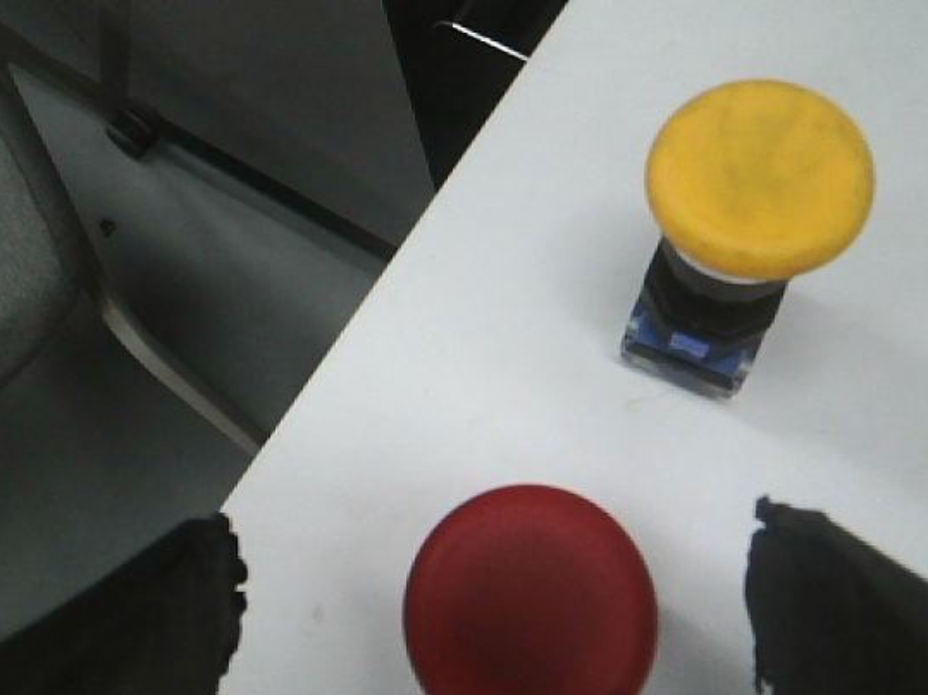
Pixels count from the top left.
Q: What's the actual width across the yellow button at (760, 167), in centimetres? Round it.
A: 4 cm
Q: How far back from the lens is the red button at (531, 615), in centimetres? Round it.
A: 12 cm
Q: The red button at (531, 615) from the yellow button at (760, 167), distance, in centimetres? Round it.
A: 8 cm
